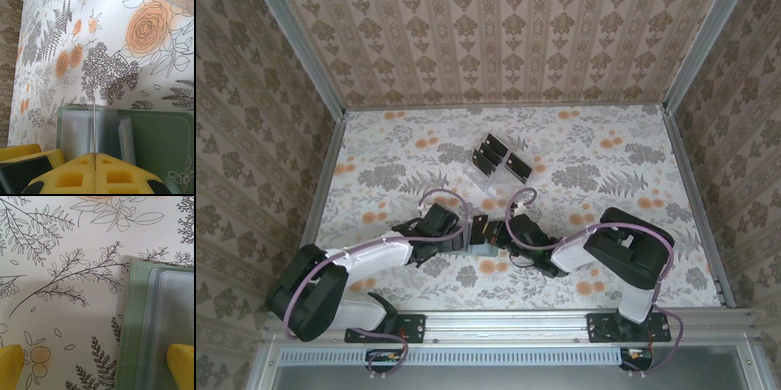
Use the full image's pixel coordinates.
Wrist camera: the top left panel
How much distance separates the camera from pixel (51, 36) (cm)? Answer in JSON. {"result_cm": 29.1}
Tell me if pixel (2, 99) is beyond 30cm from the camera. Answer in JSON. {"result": true}
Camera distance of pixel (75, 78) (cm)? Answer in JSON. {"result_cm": 20.3}
